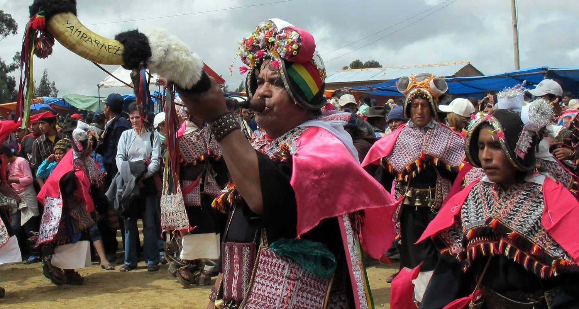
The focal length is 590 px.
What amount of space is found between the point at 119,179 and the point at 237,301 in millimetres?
5677

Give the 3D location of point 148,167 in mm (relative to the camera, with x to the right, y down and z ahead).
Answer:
(-1815, 166, 7617)

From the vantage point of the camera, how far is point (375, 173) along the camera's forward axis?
6562 millimetres

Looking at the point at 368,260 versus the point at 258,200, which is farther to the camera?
the point at 368,260

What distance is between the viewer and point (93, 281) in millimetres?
7918

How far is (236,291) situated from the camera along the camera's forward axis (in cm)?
240

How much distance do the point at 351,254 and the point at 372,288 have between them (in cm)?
514

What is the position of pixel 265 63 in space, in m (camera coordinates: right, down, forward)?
(-0.10, -0.40, 2.57)

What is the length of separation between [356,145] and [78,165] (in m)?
3.56

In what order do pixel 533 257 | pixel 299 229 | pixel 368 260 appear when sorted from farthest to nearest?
pixel 368 260
pixel 533 257
pixel 299 229

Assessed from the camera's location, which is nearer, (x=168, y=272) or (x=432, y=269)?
(x=432, y=269)

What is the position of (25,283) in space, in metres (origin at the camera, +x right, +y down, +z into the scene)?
(-3.53, 1.73, 7.93)

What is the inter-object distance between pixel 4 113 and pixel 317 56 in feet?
75.1

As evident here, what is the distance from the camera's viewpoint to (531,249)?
10.0 ft

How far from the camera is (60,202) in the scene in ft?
23.9

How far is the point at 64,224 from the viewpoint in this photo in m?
7.45

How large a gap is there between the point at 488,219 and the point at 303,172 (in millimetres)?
1524

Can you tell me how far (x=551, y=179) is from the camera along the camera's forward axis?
10.7 ft

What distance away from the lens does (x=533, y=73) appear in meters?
13.8

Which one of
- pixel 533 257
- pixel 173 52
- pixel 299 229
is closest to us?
pixel 173 52

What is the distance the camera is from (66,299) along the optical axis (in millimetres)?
7059

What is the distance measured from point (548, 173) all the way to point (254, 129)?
27.4 feet

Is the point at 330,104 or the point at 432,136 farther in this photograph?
the point at 432,136
